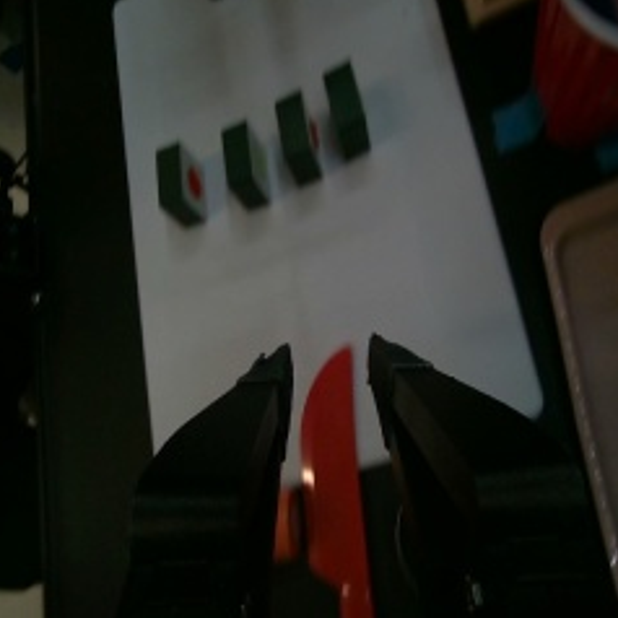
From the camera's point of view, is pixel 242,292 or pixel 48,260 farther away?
pixel 48,260
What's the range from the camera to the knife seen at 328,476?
roughly 28 centimeters
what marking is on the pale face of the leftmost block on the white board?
there's a red round spot on it.
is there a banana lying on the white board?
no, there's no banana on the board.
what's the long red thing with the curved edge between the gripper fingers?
it looks like a red knife.
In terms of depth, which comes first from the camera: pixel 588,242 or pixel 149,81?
pixel 588,242
